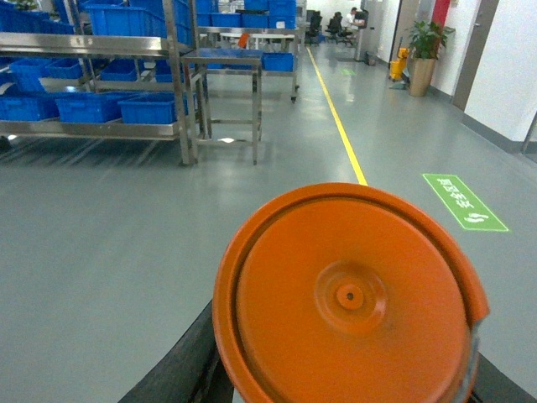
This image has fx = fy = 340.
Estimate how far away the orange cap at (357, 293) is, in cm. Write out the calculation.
Actual span ≈ 5.4 cm
Endpoints: (214, 293), (483, 293)
Span in pixels = 483 - 214 = 269 px
Distance from the camera = focal length × actual span / span in pixels = 340 × 5.4 / 269 = 6.8 cm
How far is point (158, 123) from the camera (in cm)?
231.3
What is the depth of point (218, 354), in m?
0.070
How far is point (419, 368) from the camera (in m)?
0.064
